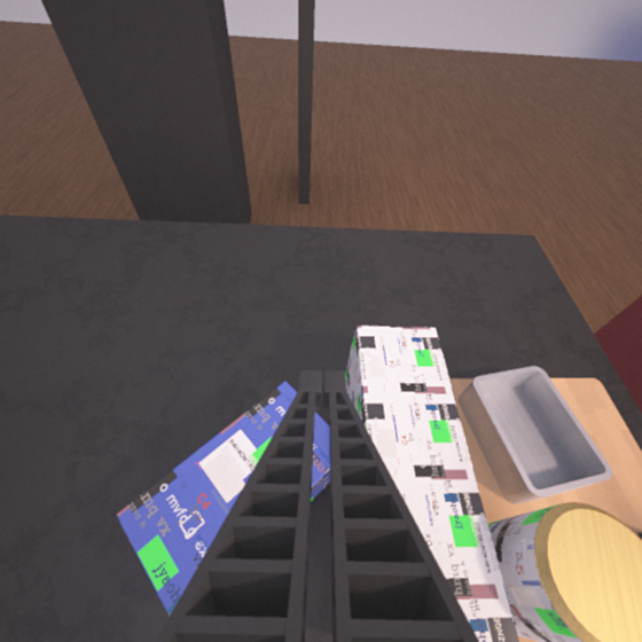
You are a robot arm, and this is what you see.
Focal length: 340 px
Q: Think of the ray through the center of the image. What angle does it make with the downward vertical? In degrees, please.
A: 37
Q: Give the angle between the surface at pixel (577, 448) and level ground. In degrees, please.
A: 90
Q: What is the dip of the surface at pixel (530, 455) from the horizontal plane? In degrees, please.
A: 0
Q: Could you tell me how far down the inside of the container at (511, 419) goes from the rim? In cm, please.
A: 3.5
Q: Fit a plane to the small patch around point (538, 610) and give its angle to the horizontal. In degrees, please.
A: 90
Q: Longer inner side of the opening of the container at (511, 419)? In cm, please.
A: 9.7
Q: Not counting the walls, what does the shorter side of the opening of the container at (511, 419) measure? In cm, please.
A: 7.0
